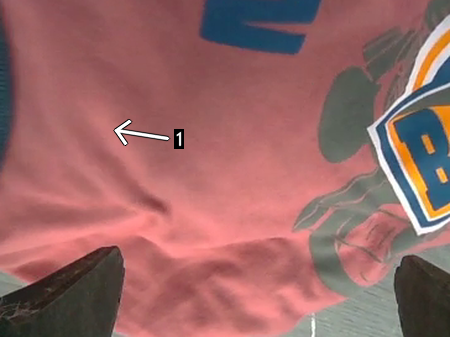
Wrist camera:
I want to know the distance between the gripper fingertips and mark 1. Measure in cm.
5.6
